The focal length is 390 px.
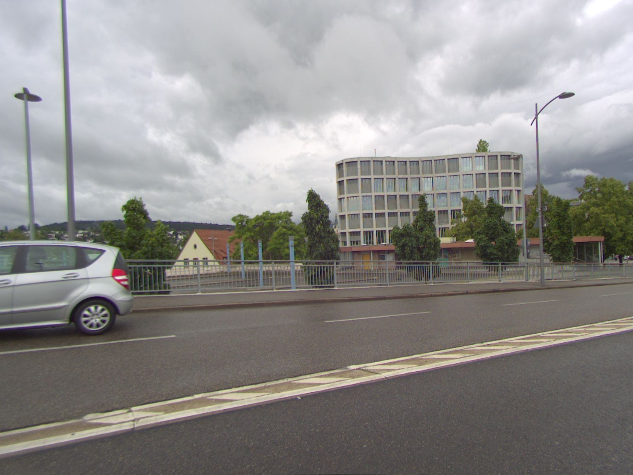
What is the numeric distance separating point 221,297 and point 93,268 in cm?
427

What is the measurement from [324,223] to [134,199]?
6739 millimetres

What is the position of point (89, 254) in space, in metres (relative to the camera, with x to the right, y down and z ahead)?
(-3.93, 0.28, 7.06)

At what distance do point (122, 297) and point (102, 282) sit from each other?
0.41 meters

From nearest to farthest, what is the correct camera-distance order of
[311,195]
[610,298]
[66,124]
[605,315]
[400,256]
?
[605,315]
[66,124]
[610,298]
[311,195]
[400,256]

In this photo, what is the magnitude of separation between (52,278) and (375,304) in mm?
7253

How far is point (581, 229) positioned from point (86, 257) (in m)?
54.8

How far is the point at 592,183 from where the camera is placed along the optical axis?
151 ft

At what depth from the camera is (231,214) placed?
191 ft

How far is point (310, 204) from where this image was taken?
15620mm

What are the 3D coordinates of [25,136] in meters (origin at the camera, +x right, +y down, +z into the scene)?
(-8.37, -2.80, 11.87)

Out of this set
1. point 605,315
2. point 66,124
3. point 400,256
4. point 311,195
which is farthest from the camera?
point 400,256

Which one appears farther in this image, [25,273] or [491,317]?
[491,317]

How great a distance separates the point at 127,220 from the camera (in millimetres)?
12618

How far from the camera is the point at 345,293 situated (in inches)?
487

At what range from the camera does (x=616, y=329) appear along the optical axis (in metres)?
6.56

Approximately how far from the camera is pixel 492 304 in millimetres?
10160

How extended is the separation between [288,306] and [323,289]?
133 inches

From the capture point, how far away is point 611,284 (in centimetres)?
1795

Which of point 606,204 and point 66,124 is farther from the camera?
point 606,204

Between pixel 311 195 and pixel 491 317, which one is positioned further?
pixel 311 195

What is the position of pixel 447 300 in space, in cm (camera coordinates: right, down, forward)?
(389, 181, 1134)

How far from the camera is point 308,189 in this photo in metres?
15.7
